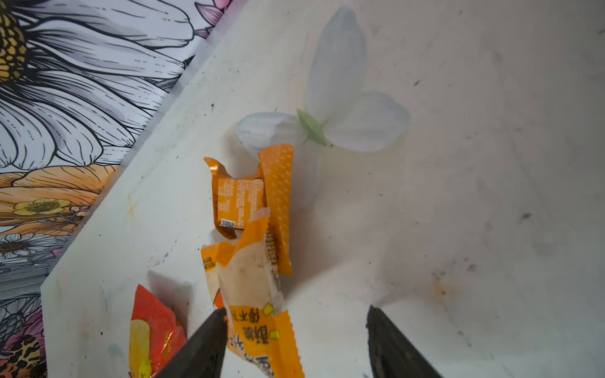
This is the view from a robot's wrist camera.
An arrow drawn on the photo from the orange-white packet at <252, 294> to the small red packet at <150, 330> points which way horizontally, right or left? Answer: left
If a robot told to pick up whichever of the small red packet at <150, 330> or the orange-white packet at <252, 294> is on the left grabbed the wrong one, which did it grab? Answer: the orange-white packet
